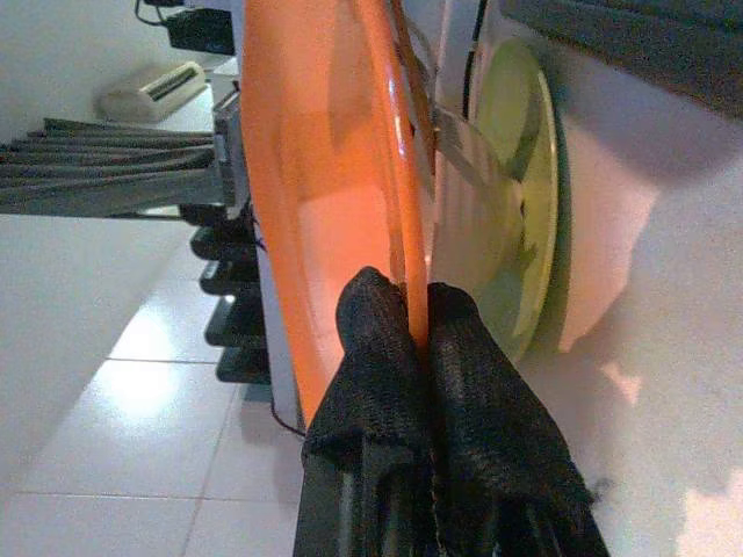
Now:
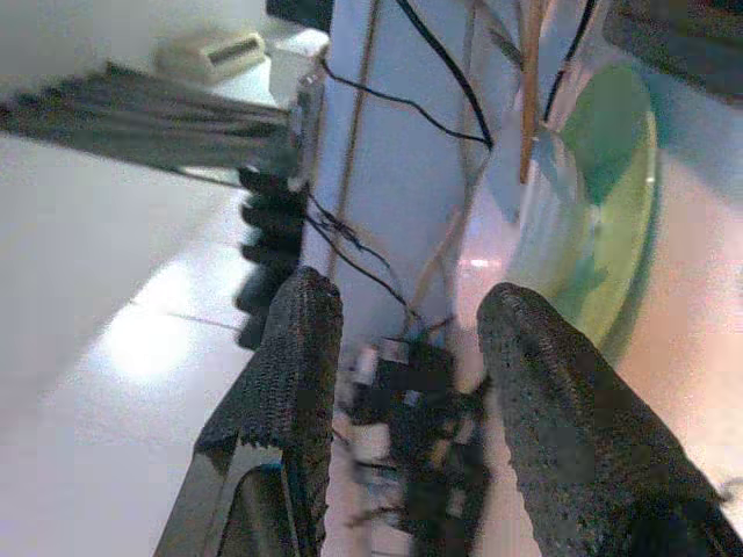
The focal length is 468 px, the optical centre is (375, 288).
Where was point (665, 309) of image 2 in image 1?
[586, 277]
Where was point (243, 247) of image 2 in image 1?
[202, 282]
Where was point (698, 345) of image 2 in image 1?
[616, 309]
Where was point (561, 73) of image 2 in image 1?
[472, 54]
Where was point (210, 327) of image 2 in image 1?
[192, 366]
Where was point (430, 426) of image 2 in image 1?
hidden
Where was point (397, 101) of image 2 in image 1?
hidden
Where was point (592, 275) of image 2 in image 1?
[523, 252]
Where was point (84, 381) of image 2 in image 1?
[71, 446]
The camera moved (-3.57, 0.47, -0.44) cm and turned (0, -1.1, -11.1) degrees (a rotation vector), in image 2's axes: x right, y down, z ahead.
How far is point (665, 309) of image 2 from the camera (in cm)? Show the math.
Same point in image 1: (586, 277)
Lens distortion: small
With the camera's turn undone = (586, 277) rotated by (0, 1.1, 11.1) degrees = (595, 319)
Shift in x = 595 - 665 = -70 px
Pixels from centre = 595 - 375 = 220 px
Depth = (focal length × move right - pixels from centre × move ahead) / shift = (468 × (-3.57) - 220 × (-0.44)) / (-70) = (-1670.76 - (-96.8)) / (-70) = -1573.96 / (-70) = 22.5 cm
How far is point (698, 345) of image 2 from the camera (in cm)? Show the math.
Same point in image 1: (616, 309)
Lens distortion: small
With the camera's turn undone = (616, 309) rotated by (0, 1.1, 11.1) degrees = (619, 357)
Shift in x = 619 - 698 = -79 px
Pixels from centre = 619 - 375 = 244 px
Depth = (focal length × move right - pixels from centre × move ahead) / shift = (468 × (-3.57) - 244 × (-0.44)) / (-79) = (-1670.76 - (-107.36)) / (-79) = -1563.4 / (-79) = 19.8 cm
